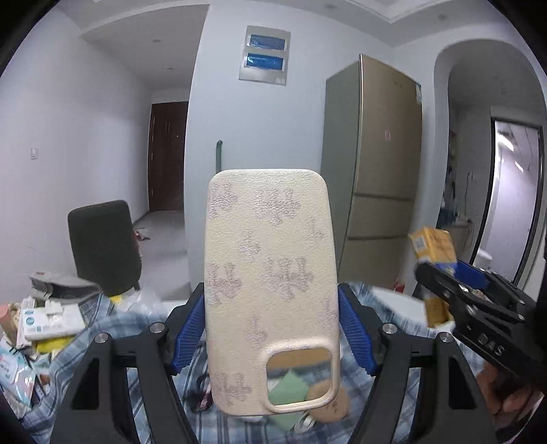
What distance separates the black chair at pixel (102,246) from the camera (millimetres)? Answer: About 760 mm.
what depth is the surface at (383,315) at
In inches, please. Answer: About 16.7 in.
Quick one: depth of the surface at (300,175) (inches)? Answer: About 4.9 in.
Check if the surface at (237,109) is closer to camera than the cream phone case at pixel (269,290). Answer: Nope.
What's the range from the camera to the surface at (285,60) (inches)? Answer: About 44.5 in.
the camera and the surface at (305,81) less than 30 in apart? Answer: Nope.
